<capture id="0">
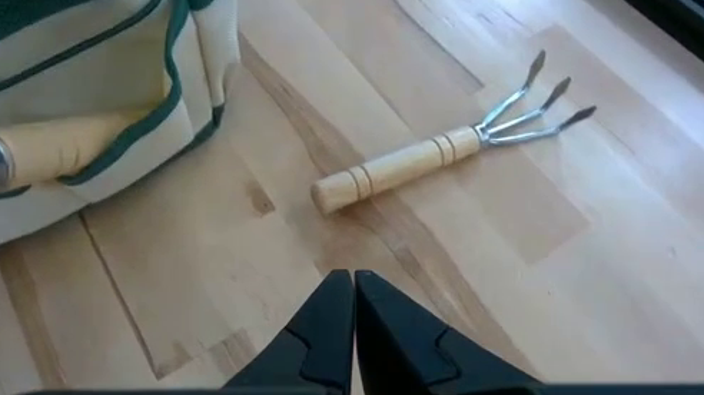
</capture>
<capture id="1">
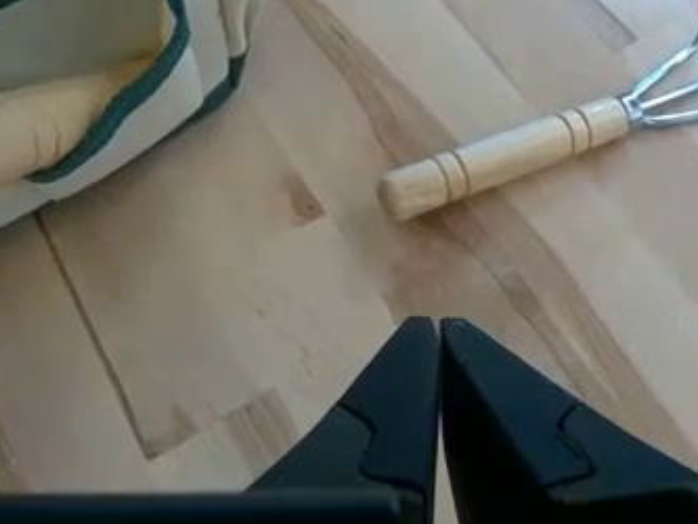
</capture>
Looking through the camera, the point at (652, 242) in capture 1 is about 23 cm away.
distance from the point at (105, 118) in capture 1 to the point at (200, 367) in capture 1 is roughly 8 cm
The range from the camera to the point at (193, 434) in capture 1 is 21 cm.
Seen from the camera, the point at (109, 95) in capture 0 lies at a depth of 17 cm.
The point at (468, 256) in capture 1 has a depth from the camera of 23 cm.
